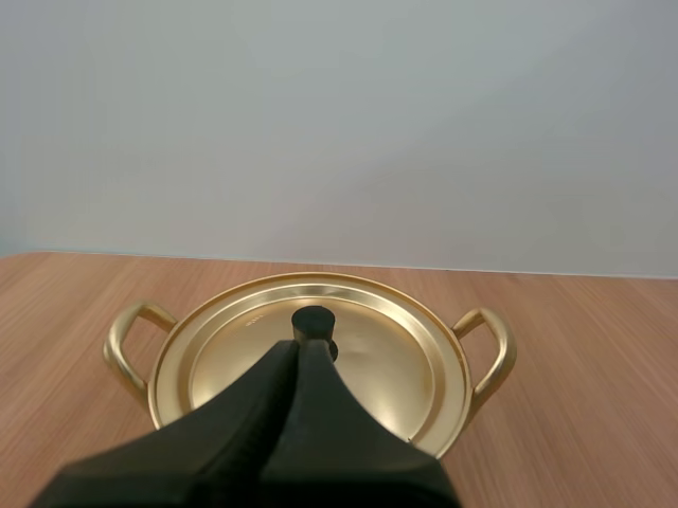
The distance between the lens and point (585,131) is 378 millimetres.
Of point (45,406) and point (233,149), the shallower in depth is point (45,406).
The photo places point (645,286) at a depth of 444 millimetres.
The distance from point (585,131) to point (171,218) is 409 millimetres.
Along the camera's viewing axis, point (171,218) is 418 millimetres out.
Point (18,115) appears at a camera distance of 366 millimetres.
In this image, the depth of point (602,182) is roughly 402 millimetres.
